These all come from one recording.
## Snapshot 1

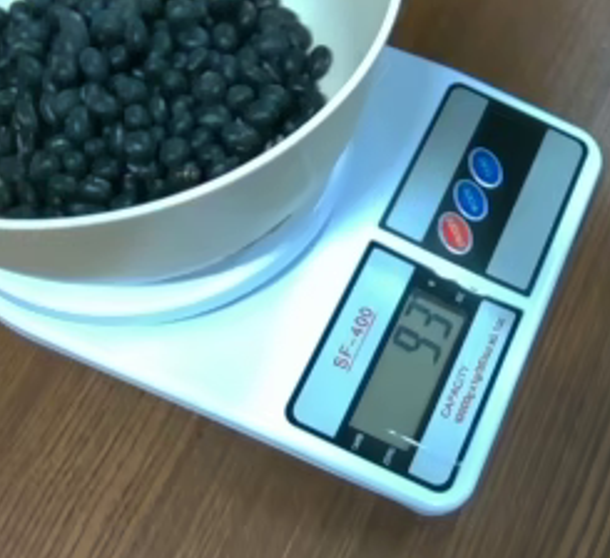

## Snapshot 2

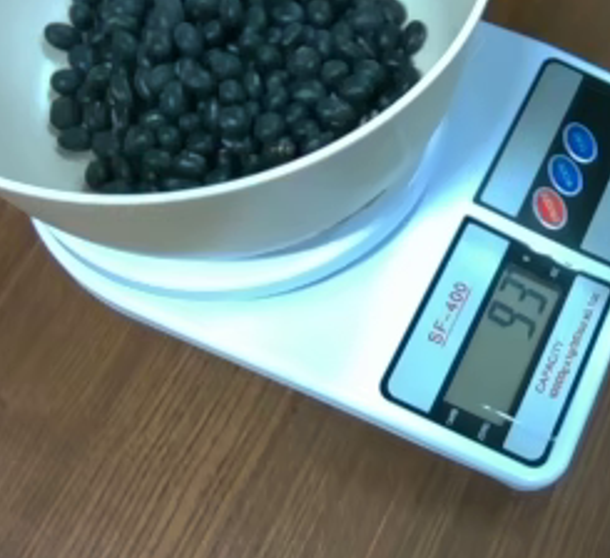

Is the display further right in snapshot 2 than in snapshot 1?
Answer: yes
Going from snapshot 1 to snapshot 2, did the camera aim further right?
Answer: no
